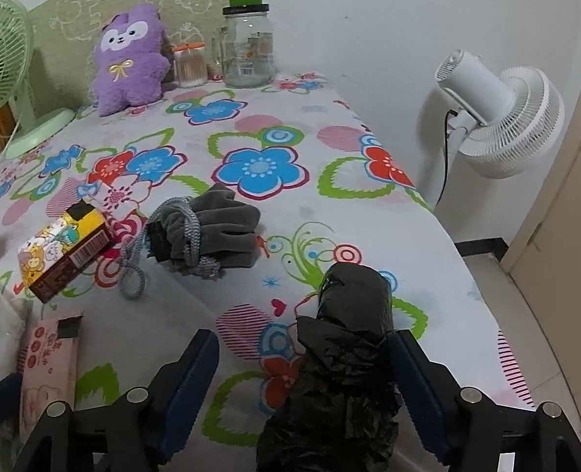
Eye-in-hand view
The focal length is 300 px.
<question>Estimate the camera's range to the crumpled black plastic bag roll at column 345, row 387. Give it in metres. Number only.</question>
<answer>0.098</answer>
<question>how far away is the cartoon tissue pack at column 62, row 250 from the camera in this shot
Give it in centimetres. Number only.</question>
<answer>15.7</answer>
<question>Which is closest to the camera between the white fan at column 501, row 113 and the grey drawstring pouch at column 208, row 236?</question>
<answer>grey drawstring pouch</answer>
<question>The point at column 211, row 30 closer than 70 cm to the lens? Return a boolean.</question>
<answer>True</answer>
